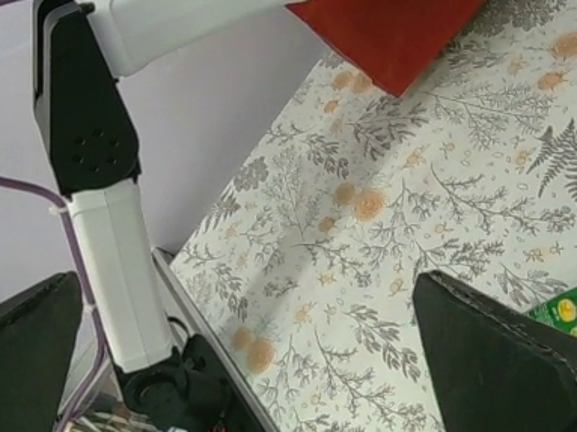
<question>Range to point x=71, y=264, in centimeters? No need to be exact. Write numbers in words.</question>
<answer>eighty-four centimetres</answer>
<question>Depth of point x=303, y=369 from the viewer, in centimeters? No need to be exact. Write numbers in words.</question>
<answer>sixty centimetres</answer>
<question>How far back from the lens is point x=553, y=243, in centimeters? No need to be exact. Write numbers in words.</question>
<answer>forty-nine centimetres</answer>
<question>Estimate the distance that separates point x=439, y=300 and point x=553, y=243. Use centimeters. No need to be exact. Write numbers in words.</question>
<answer>thirty-nine centimetres</answer>
